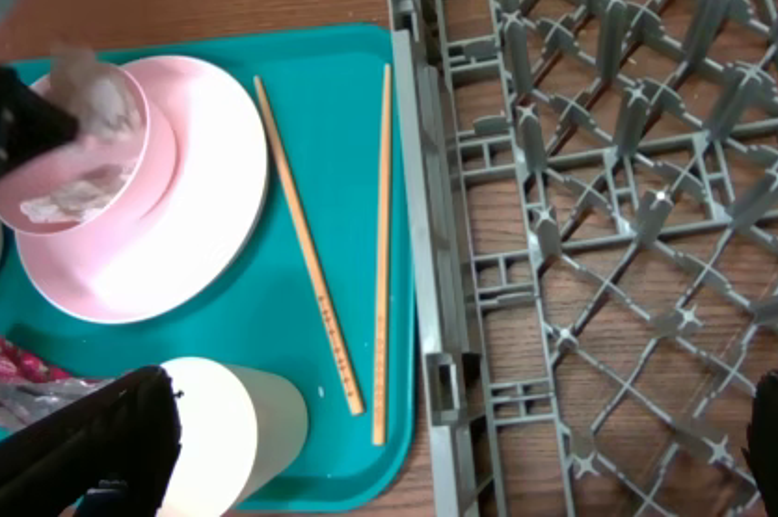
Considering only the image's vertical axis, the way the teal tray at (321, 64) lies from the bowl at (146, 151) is up.
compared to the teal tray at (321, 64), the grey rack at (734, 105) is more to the right in this shot.
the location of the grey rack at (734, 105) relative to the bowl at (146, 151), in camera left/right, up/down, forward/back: 33 cm right, 2 cm up and 8 cm back
